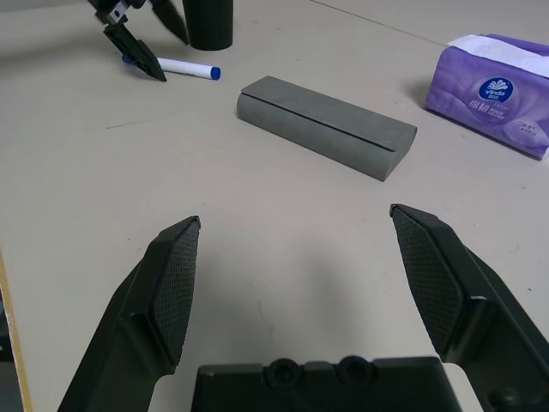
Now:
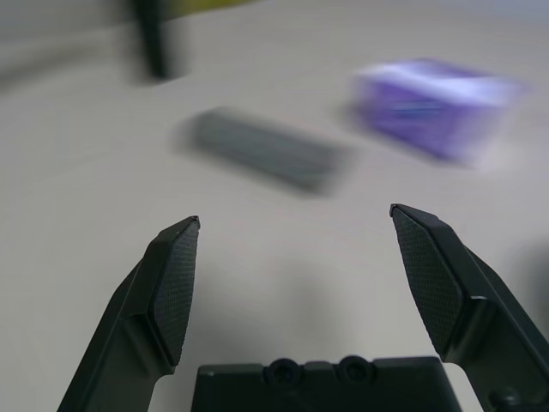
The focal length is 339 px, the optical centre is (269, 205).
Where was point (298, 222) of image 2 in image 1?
[344, 204]
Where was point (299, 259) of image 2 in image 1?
[347, 243]
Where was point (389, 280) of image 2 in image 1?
hidden
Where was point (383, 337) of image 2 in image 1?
hidden
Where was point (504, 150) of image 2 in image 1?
out of view
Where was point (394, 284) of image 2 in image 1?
hidden
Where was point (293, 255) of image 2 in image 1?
[340, 238]
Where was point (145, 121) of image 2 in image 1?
[182, 93]
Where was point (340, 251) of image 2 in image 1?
[391, 238]
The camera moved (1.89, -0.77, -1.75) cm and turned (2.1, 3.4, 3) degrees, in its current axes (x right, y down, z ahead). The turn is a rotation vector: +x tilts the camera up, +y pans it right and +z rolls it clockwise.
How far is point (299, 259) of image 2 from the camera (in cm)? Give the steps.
Same point in image 1: (347, 243)
Lens distortion: small
Without the rotation = (347, 243) rotated by (-2.1, -3.4, -3) degrees = (329, 252)
Shift in x = 329 - 299 = 30 px
Pixels from centre = 329 - 269 = 60 px
Depth = (focal length * move right - pixels from centre * move ahead) / shift = (339 * 1.89 - 60 * (-1.75)) / 30 = (640.71 - (-105)) / 30 = 745.71 / 30 = 24.9 cm
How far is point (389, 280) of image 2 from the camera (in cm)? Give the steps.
Same point in image 1: hidden, so can't triangulate
Depth ≈ 23.8 cm
